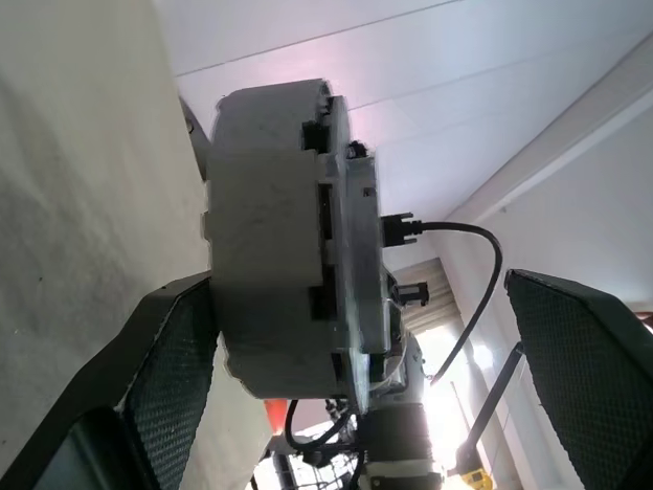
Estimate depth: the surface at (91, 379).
In this image, the depth of the surface at (91, 379) is roughly 6.0 centimetres.
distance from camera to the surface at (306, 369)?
The surface at (306, 369) appears at a camera distance of 9.5 centimetres.
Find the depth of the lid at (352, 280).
From the lens, the lid at (352, 280) is about 9.1 centimetres away.
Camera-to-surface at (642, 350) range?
In camera coordinates, the surface at (642, 350) has a depth of 6.3 centimetres.
